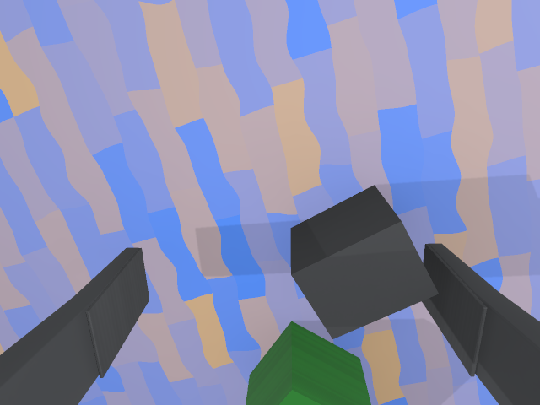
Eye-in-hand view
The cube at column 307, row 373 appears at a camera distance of 11.9 centimetres.
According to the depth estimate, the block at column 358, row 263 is 9.5 centimetres from the camera.
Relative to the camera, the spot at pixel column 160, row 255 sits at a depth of 13.2 centimetres.
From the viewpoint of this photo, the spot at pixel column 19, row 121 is 11.8 centimetres away.
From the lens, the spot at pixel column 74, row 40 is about 10.9 centimetres away.
